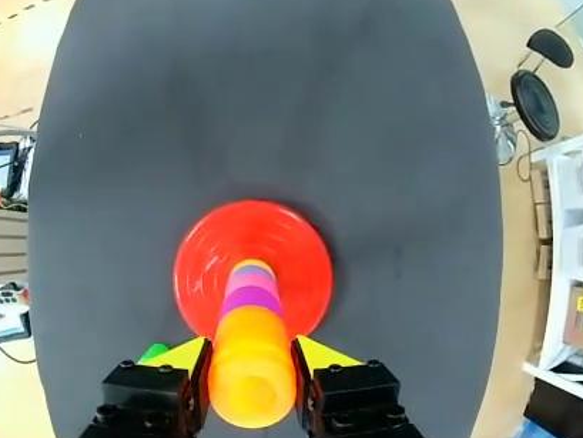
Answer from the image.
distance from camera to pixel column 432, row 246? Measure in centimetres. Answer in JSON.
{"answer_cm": 34.2}
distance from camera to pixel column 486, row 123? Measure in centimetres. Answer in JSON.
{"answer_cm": 36.6}
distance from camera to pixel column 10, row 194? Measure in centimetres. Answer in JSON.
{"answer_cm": 64.3}
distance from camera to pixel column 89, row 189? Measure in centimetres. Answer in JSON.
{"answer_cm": 31.4}
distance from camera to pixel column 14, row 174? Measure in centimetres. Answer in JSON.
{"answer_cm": 64.8}
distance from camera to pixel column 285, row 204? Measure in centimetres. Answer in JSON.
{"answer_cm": 33.2}
